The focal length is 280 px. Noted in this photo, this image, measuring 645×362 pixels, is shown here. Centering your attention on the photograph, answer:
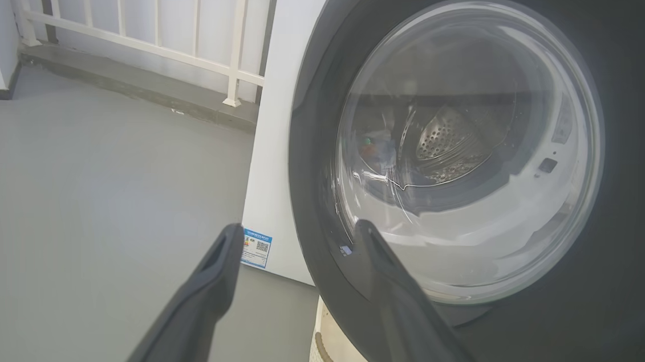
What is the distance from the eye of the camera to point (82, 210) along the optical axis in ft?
2.027

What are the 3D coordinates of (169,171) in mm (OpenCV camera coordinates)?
(-478, -29, 845)

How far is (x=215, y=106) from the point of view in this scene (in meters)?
1.163

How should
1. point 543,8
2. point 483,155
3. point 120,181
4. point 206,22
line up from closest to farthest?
point 543,8 → point 483,155 → point 120,181 → point 206,22

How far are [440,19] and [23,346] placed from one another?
0.771m

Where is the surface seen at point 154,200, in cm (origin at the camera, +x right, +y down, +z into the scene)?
(-45.3, 5.3, 72.7)

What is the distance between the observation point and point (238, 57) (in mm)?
1099

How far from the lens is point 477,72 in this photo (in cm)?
42.2

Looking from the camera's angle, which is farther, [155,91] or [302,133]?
[155,91]

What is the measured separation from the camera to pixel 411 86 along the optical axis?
1.465 feet

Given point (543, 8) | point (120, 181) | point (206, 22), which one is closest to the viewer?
point (543, 8)

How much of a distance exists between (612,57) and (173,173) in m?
0.972

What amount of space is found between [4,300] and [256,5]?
1089 millimetres

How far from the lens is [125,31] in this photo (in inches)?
44.40

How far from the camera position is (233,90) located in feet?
3.822

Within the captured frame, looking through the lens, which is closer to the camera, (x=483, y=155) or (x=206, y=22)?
(x=483, y=155)

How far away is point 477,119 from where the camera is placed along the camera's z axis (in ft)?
1.506

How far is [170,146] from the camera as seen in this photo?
953 mm

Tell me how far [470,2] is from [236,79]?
979mm

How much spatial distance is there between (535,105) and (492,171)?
12.1 centimetres

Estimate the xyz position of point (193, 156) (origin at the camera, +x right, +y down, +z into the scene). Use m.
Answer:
(-0.448, -0.083, 0.941)

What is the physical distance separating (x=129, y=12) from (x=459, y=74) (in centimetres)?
132.9
